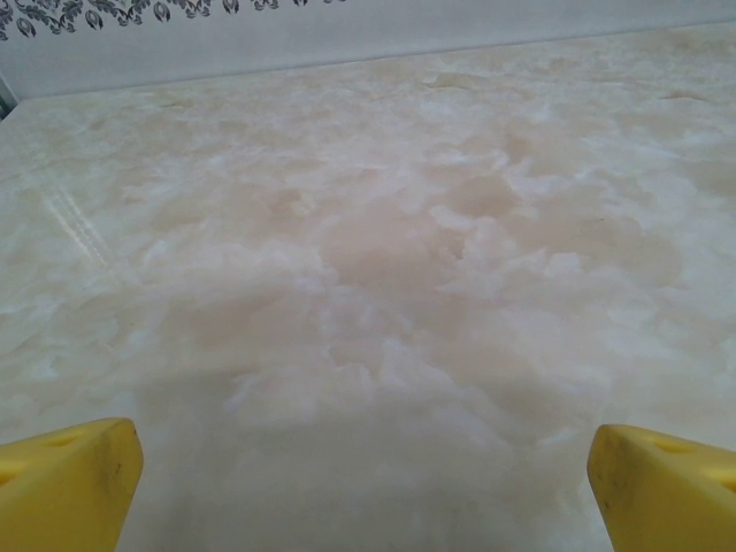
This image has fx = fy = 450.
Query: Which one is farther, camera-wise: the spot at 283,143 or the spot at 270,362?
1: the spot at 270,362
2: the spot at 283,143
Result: 2
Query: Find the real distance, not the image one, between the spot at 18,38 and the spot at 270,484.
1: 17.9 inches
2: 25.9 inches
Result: 1
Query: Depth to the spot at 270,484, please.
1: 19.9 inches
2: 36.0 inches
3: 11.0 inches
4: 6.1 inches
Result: 4
